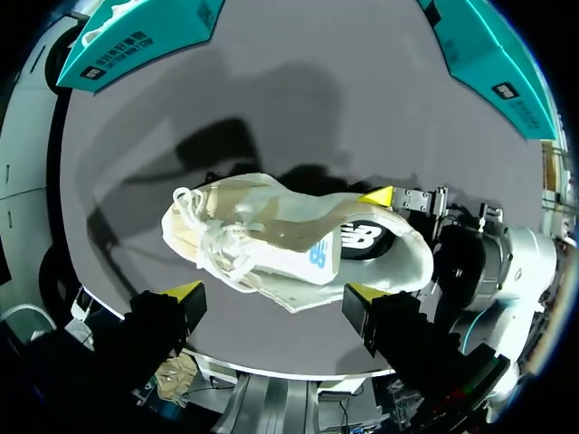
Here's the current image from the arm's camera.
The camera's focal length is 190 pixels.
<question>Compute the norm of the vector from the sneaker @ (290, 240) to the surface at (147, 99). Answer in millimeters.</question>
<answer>330 millimeters or so.</answer>
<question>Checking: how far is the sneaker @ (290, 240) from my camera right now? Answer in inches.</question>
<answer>I'd say 5.2 inches.</answer>
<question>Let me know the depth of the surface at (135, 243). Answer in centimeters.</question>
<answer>Around 27.6 centimeters.</answer>
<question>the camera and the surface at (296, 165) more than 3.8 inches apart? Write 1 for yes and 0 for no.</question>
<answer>1</answer>
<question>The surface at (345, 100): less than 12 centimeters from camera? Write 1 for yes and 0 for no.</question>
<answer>0</answer>
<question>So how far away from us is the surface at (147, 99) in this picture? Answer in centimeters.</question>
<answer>About 21.7 centimeters from the camera.</answer>
